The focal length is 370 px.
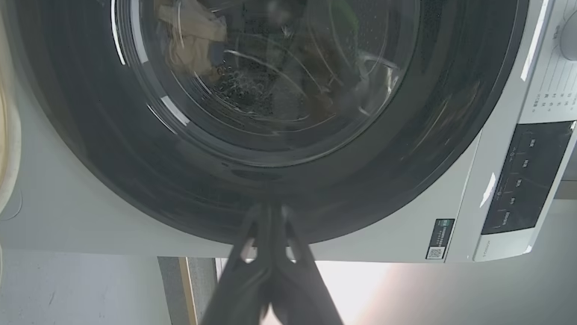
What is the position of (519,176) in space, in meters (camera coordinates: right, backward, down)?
(0.291, -0.470, 0.018)

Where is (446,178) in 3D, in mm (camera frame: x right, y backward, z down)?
(196, -464, 21)

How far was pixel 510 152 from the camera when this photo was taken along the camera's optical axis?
1.494ft

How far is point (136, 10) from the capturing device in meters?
0.41

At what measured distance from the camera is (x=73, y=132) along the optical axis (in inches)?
16.35

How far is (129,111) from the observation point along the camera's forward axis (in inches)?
16.57

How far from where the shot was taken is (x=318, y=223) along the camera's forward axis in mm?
439

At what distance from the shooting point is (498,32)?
1.227 ft

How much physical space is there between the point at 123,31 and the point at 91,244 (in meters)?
0.33

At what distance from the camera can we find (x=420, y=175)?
42.7cm

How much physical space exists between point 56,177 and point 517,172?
610mm

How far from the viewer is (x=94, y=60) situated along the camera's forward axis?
398 millimetres

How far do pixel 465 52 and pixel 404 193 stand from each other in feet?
0.54

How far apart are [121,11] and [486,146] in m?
0.45

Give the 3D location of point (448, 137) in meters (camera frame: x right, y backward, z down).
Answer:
(0.176, -0.414, -0.027)

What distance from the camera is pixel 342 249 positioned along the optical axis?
0.48 metres

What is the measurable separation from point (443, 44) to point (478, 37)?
33 millimetres
